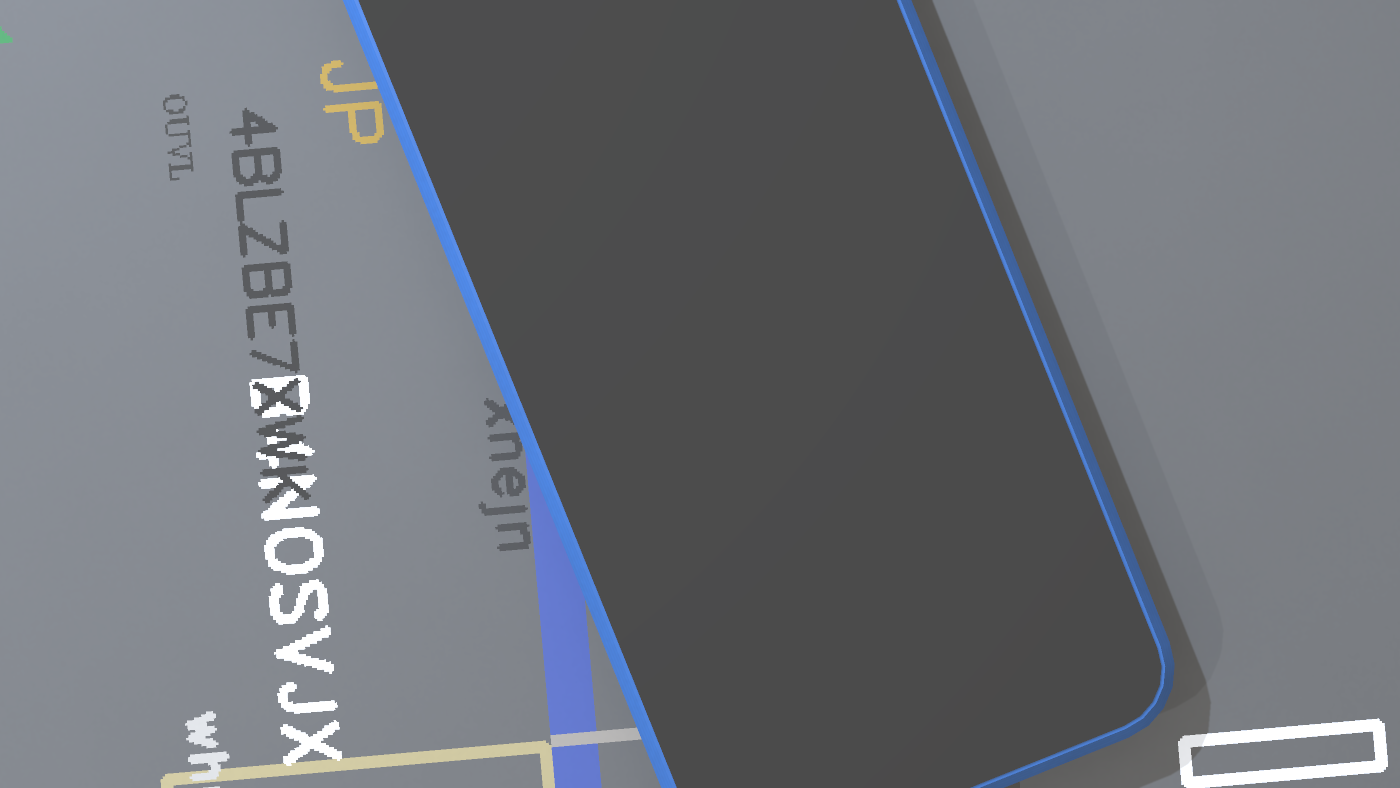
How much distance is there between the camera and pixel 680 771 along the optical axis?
307mm

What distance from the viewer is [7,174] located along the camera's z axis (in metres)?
0.315

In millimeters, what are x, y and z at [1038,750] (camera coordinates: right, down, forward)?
(44, 46, 307)

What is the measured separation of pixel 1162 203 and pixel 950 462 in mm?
45

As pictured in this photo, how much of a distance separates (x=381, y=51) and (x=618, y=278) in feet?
0.139

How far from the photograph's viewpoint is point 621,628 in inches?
12.09

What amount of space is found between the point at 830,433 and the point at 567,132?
5.2 cm

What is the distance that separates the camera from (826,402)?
307 millimetres

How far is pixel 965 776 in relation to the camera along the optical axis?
307 millimetres

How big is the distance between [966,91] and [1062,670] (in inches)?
3.03

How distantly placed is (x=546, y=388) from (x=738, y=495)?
2.8 cm

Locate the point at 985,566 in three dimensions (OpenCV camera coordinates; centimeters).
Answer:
(3.7, 2.2, 30.7)

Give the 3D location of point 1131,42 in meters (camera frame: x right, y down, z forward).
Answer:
(0.057, -0.047, 0.314)

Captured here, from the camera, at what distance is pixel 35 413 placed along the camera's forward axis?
315 millimetres

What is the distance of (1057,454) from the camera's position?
30.7 cm

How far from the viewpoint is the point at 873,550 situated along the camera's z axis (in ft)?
1.007

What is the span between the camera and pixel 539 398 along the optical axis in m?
0.307

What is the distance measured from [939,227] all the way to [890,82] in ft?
0.065
